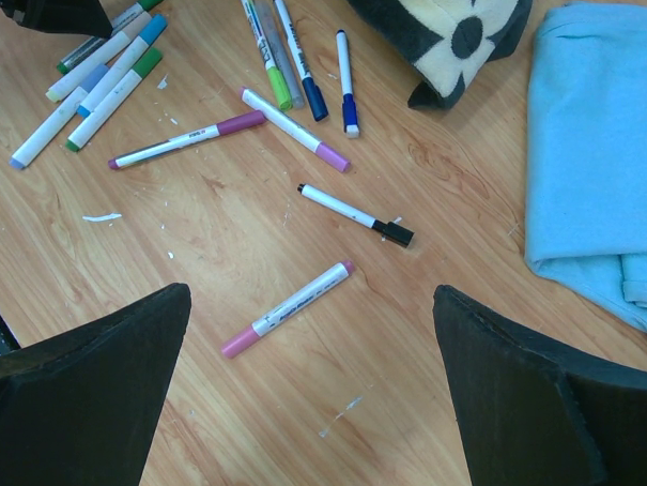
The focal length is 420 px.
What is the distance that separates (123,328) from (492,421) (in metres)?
0.094

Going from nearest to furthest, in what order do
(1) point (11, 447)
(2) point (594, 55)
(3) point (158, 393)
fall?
(1) point (11, 447) → (3) point (158, 393) → (2) point (594, 55)

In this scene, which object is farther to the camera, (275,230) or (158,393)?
(275,230)

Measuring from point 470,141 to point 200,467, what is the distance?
346 mm

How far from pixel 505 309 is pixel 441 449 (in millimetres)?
119

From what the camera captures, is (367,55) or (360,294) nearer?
(360,294)

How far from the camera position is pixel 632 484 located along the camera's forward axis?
58mm

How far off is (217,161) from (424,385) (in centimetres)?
25.6

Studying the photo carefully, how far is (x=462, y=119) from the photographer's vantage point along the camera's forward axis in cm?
37.5

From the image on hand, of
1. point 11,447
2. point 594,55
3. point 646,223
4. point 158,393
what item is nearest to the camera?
point 11,447

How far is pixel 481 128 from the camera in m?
0.372

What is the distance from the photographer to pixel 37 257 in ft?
1.156

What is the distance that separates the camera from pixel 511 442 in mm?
89

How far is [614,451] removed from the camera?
59 mm

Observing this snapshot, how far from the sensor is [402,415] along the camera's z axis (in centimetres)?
31.6

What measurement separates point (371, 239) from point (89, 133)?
27.0cm

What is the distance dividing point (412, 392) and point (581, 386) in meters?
0.273

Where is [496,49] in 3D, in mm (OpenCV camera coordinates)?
(154, -172, 365)

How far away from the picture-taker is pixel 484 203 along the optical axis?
1.165 feet

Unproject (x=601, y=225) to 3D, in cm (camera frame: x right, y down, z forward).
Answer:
(21.7, -1.4, 31.9)

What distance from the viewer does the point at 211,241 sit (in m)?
0.353

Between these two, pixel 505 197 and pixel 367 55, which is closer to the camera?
pixel 505 197

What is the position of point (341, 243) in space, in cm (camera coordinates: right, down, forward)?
(1.5, 0.0, 35.0)
